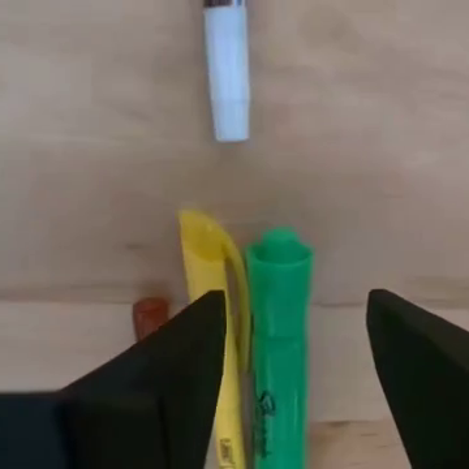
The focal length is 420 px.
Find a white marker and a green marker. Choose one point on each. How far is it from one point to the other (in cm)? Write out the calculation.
White marker: at (226, 71), depth ≈ 10.5 cm
Green marker: at (278, 340), depth ≈ 12.2 cm
Difference across the image ≈ 7.2 cm
Depth difference = 12.2 − 10.5 = 1.7 cm
Total distance = √(difference across the image² + depth difference²) = √(7.2² + 1.7²) = 7.4 cm
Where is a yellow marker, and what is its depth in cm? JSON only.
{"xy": [209, 279], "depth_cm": 11.6}
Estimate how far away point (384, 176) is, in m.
0.125
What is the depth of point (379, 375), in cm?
9.8
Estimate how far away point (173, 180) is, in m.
0.118
